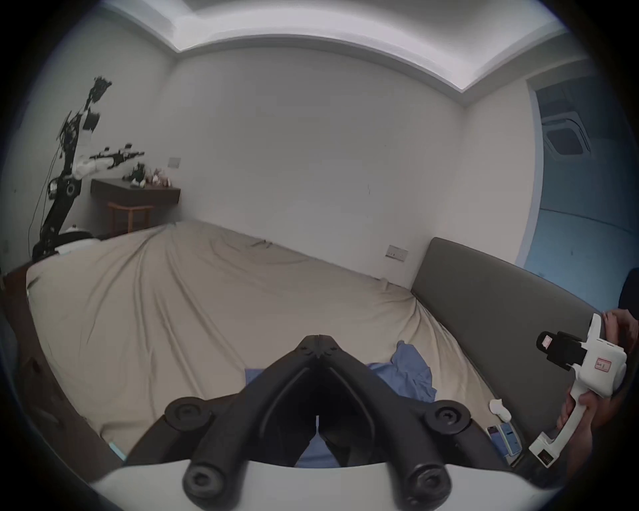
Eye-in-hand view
(1) Is the spot at (198, 167) less than 3m away from where the picture was taken? Return a boolean.
Solution: true
(2) Straight-line distance, the shirt at (411, 376) to the spot at (320, 247)? Measure in m.
Solution: 1.1m
(3) Can you tell how far the spot at (288, 179) is from the camera? Measure in m.
Solution: 1.4m
(4) Am I right that the shirt at (411, 376) is closer to the camera than the spot at (320, 247), or not? Return a boolean.
Solution: true
(5) Estimate how far from the lens the spot at (429, 122) is. Measure in m.
Solution: 1.2m
(6) Length of the straight line joining the spot at (265, 227) and the spot at (341, 257)? Measure in m.
Solution: 0.7m
(7) How far does the spot at (288, 179) sit from the spot at (429, 122)? Measure in m.
Solution: 1.3m
(8) So how far away from us is the spot at (467, 215) in this picture? Measure in m.
Solution: 1.3m
